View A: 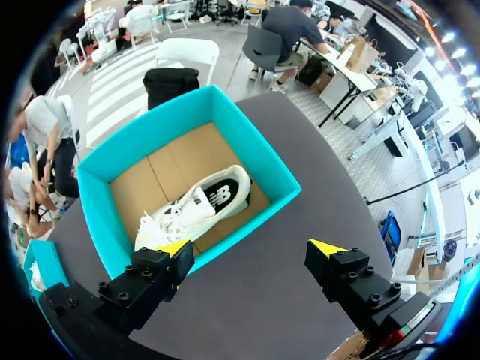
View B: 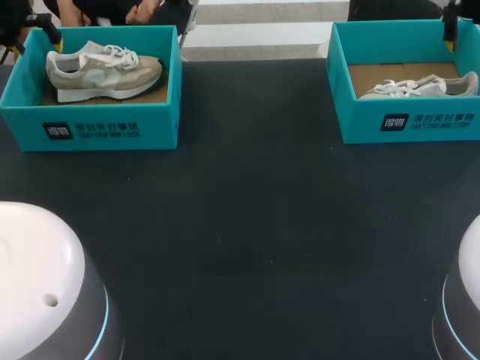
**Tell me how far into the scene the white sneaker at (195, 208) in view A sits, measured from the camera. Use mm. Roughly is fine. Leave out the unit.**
249

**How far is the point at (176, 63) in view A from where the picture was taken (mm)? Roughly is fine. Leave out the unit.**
1496

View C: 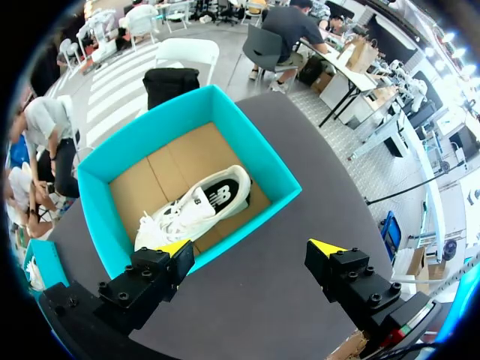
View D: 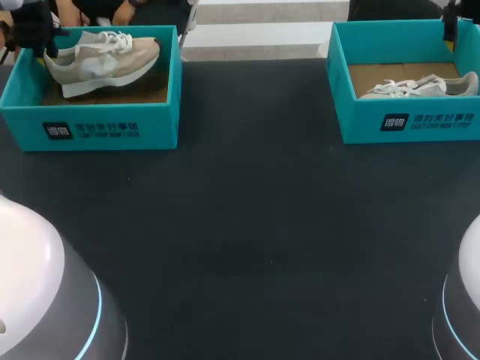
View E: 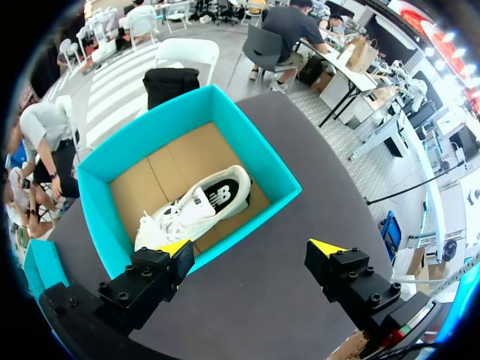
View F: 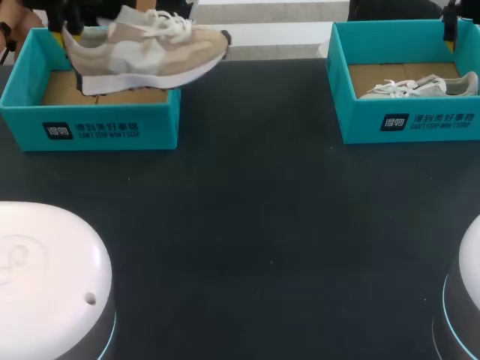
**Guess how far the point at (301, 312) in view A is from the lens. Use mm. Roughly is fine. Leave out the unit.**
318

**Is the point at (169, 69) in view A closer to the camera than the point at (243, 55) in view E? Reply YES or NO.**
YES

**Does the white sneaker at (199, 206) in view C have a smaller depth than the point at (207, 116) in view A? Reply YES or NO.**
YES

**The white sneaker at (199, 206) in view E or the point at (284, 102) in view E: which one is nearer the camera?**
white sneaker at (199, 206) in view E

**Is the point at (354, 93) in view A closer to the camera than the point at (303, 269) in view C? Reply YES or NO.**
NO

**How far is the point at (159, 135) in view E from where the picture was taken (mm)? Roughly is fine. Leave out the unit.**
325

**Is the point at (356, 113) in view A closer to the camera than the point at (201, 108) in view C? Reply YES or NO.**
NO

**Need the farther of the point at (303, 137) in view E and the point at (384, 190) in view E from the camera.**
point at (384, 190) in view E

